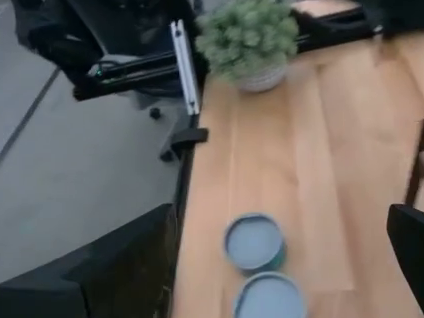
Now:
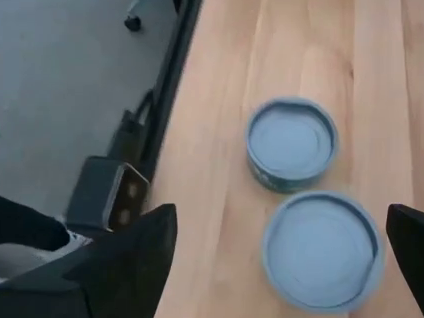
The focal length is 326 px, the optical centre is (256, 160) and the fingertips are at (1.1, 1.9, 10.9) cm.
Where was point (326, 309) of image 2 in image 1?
out of view
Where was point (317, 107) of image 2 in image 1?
[265, 215]
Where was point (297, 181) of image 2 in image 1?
[261, 268]
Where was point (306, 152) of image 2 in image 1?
[264, 247]
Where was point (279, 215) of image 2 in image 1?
[241, 293]
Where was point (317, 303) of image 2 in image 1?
out of view
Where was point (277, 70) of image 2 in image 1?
[245, 191]
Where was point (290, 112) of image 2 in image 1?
[250, 222]
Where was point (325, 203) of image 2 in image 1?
[271, 280]
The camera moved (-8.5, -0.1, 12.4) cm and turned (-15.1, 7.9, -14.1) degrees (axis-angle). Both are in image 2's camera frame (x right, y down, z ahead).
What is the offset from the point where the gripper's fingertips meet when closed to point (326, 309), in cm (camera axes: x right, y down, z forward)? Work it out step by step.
In image 1: out of view, so can't triangulate
Depth by eye: about 15.8 cm
Right of the camera = (x - centre x) * depth / focal length = (326 - 256) * 15.8 / 326 = 3.4 cm
Down from the camera = (y - centre y) * depth / focal length = (309 - 160) * 15.8 / 326 = 7.2 cm
From the fingertips = (right, down, depth) - fingertips = (3.4, 7.2, 15.8) - (1.1, 1.9, 10.9) = (2.3, 5.3, 4.9) cm
If I closed now, would that point be between the fingertips? no
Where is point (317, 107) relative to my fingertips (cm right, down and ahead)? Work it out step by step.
In image 1: (265, 215)
Lens distortion: small
Without the rotation = (265, 215) rotated by (15.1, -7.9, 14.1) degrees = (217, 124)
Disparity in x = 217 - 317 = -100 px
Pixels from centre = 217 - 256 = -39 px
Depth = (focal length * move right - pixels from centre * move ahead) / disparity = (326 * (-8.5) - (-39) * 12.4) / (-100) = (-2771 - (-483.6)) / (-100) = -2287.4 / (-100) = 22.9 cm
Right of the camera = (x - centre x) * depth / focal length = (317 - 256) * 22.9 / 326 = 4.3 cm
Down from the camera = (y - centre y) * depth / focal length = (107 - 160) * 22.9 / 326 = -3.7 cm
From the fingertips = (right, down, depth) - fingertips = (4.3, -3.7, 22.9) - (1.1, 1.9, 10.9) = (3.2, -5.6, 12.0) cm
If I closed now, would that point be between the fingertips? no
